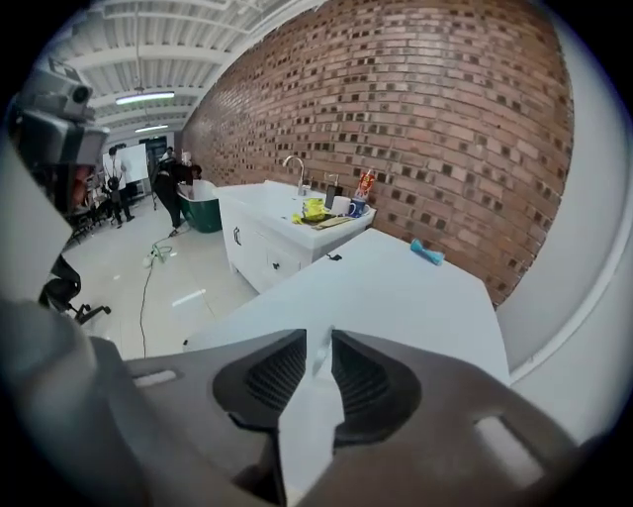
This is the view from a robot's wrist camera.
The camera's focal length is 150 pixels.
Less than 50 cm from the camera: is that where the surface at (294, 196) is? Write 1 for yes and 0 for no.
0
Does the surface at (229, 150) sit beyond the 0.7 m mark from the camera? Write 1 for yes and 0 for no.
1
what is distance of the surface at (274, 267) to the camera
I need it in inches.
~28.0 in
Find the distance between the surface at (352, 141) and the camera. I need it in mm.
~696 mm
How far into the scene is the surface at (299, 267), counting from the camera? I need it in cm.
~58.2 cm
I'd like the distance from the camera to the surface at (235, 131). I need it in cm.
~133.8 cm
